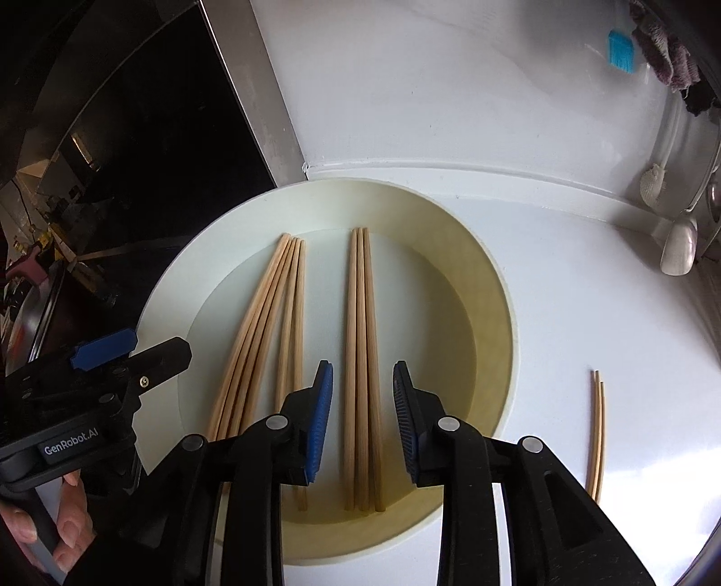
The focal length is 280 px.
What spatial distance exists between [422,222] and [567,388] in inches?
7.37

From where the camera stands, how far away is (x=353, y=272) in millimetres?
233

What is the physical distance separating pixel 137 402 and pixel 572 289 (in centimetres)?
35.0

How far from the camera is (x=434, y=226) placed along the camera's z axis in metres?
0.203

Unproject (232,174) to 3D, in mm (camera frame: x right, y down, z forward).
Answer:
(-141, -143, 253)

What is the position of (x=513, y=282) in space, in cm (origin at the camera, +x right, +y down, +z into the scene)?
(14.6, -2.3, 23.8)

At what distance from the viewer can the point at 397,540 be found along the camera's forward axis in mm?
89

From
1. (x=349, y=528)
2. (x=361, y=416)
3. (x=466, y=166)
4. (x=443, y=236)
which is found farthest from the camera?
(x=466, y=166)

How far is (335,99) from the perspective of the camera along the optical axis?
0.788 feet

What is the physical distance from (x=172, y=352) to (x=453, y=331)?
0.601 ft

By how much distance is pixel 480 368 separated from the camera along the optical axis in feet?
0.566

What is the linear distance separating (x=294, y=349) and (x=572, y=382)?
0.236m

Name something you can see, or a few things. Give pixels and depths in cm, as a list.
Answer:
- counter (586, 293): 21.6 cm
- plate (496, 289): 15.2 cm

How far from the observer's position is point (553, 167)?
243 mm

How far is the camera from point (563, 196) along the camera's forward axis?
0.260 meters

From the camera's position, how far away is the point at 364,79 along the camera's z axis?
0.215 m

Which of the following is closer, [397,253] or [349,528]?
[349,528]

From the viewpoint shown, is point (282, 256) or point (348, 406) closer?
point (348, 406)
